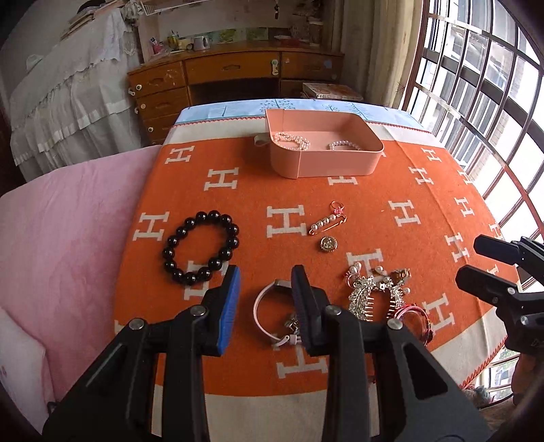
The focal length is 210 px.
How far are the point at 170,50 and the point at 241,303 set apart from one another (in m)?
1.532

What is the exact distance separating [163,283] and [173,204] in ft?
0.363

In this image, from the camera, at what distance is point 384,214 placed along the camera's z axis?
9.84 inches

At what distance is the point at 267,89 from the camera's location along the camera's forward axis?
1.077 meters

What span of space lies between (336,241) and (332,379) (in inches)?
7.34

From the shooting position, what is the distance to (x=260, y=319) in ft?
0.582

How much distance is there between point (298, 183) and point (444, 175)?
1.051ft

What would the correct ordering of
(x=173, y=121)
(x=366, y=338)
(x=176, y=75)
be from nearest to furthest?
(x=366, y=338), (x=176, y=75), (x=173, y=121)

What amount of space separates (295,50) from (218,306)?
113.5cm

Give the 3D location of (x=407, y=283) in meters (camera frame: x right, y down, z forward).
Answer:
(0.161, 0.080, 0.190)

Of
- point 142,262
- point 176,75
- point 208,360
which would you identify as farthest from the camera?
point 176,75

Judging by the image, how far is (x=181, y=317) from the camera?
7.1 centimetres

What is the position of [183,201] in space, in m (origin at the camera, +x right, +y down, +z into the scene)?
(-0.112, -0.015, 0.266)

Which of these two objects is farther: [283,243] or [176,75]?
[176,75]

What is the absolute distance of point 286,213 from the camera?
253mm

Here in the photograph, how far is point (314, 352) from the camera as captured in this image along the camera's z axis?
64mm

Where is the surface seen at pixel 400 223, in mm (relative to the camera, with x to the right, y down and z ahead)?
(178, 14, 240)

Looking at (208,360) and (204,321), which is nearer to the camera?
(204,321)

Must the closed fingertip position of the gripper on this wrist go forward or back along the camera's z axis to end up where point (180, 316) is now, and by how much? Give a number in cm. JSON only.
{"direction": "back", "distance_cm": 5.9}

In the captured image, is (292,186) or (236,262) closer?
(236,262)

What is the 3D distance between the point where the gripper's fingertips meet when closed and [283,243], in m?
0.099

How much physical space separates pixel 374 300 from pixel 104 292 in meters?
0.452

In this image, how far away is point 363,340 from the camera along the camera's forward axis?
0.062 meters

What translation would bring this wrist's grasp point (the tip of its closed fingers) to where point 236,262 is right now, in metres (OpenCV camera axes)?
(-0.032, 0.017, 0.084)

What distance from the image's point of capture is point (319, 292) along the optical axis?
0.094 metres

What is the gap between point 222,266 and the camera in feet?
0.674

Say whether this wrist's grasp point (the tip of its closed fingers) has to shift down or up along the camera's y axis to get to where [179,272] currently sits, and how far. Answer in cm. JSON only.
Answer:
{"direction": "down", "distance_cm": 2.6}
